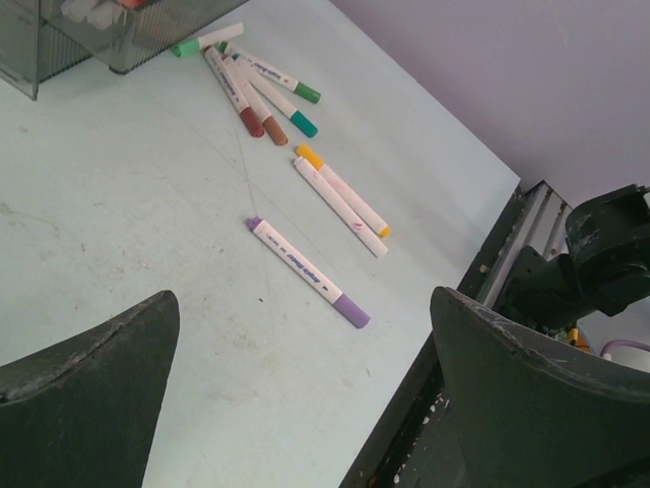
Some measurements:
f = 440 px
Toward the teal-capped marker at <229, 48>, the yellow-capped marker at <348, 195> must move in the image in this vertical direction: up.
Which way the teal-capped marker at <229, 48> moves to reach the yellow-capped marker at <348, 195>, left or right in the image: right.
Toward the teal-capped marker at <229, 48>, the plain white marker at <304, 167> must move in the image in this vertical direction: up.
